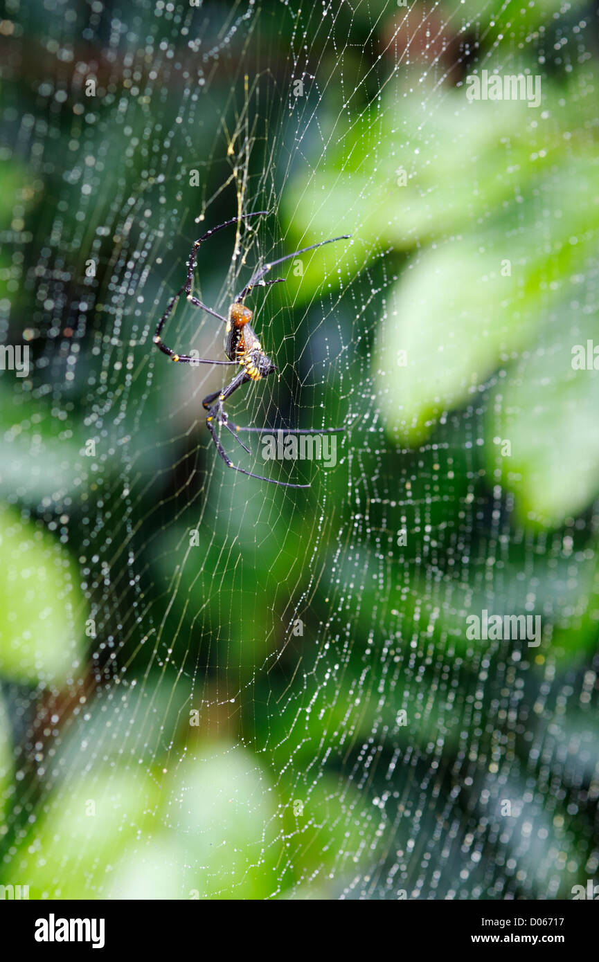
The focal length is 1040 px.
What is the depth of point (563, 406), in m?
0.275
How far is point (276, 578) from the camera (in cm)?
37.9
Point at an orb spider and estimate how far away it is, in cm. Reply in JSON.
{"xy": [235, 349], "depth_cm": 36.4}
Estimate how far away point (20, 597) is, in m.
0.353
